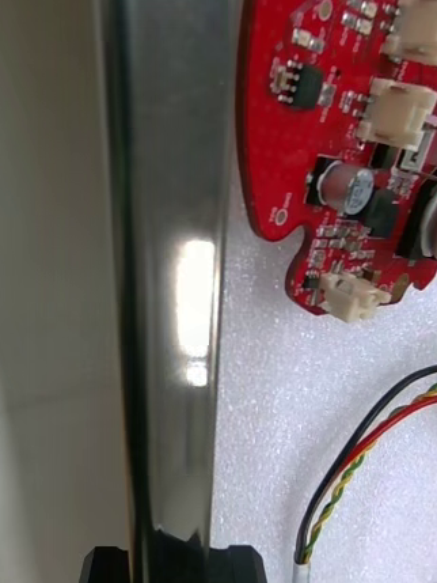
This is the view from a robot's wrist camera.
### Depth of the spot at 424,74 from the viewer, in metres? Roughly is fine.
0.14

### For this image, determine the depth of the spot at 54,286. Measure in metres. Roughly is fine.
0.11

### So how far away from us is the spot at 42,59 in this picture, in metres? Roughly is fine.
0.09

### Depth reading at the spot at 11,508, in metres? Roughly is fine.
0.13

